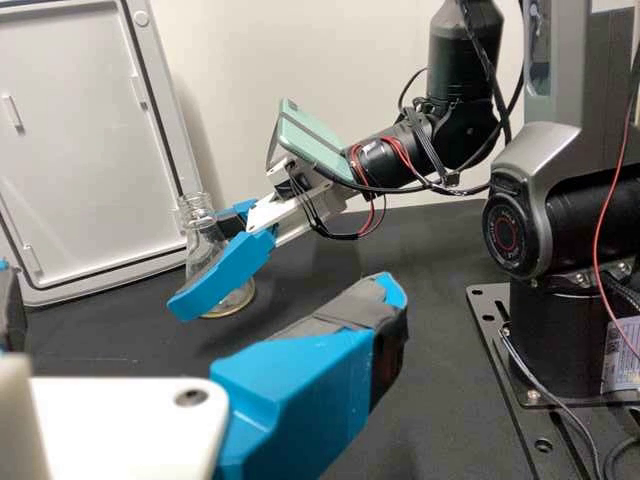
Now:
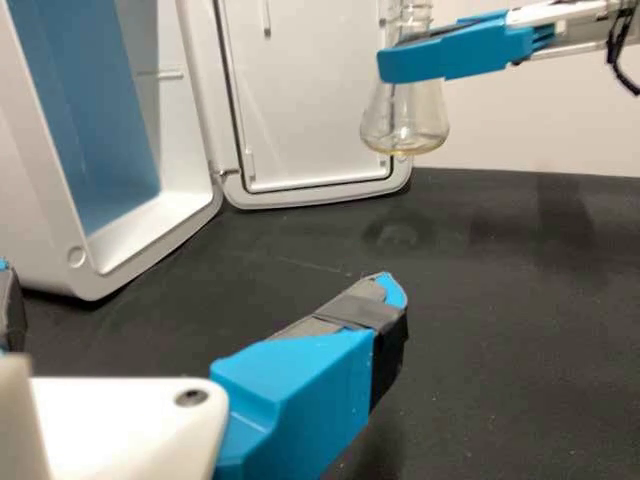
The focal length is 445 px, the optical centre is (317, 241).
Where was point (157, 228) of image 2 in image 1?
out of view
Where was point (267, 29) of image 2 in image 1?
[19, 126]
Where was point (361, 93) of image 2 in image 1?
[140, 172]
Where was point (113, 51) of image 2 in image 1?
out of view
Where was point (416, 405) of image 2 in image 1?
out of view
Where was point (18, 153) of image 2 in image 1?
out of view
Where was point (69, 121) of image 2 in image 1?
out of view
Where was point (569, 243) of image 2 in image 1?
[342, 283]
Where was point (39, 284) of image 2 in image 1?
out of view
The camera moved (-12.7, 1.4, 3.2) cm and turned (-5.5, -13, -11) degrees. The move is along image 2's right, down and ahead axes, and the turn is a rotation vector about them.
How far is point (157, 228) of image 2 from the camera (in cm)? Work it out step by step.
In image 1: out of view, so can't triangulate
Depth by eye ≈ 54.3 cm
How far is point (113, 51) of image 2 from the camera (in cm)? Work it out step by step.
In image 1: out of view, so can't triangulate
Depth by eye ≈ 56.2 cm
